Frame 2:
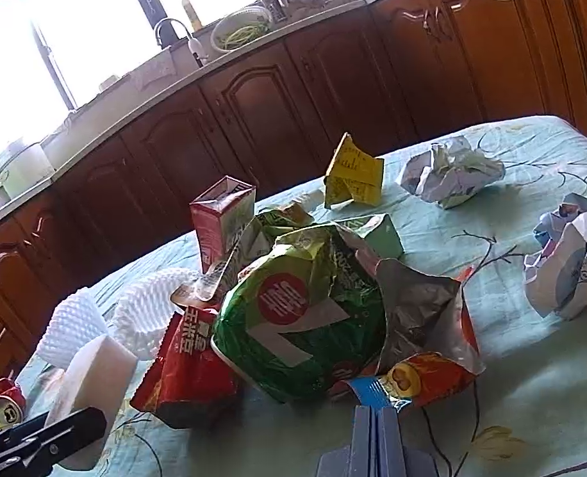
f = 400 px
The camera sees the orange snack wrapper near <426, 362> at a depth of 13.2cm.
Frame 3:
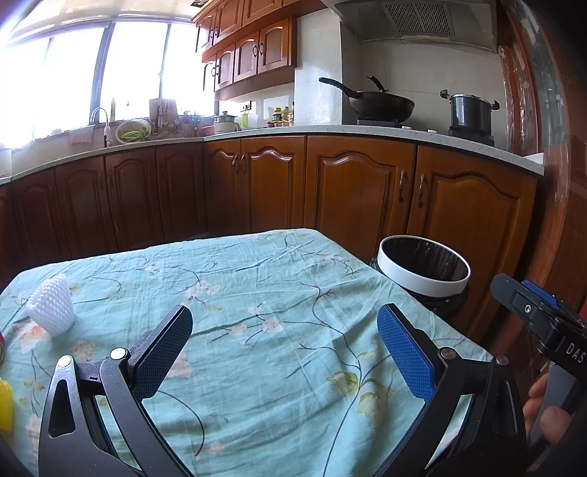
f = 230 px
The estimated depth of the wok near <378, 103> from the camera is 75.7cm.
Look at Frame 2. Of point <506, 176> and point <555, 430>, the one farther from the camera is point <506, 176>.
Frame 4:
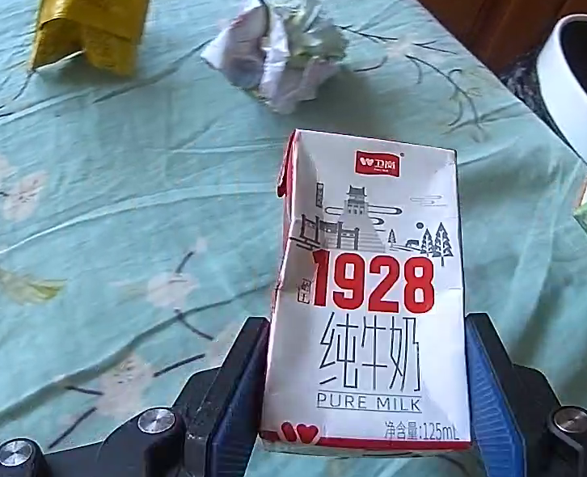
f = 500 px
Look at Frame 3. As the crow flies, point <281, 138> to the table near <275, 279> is 79.8cm.
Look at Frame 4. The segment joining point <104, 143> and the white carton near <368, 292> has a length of 14.9cm.
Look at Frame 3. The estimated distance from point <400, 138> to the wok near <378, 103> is 28.1cm.
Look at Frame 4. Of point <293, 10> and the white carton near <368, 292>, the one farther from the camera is point <293, 10>.
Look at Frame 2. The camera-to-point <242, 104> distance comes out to 144.0cm.
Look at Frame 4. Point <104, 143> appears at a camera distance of 21.1cm.
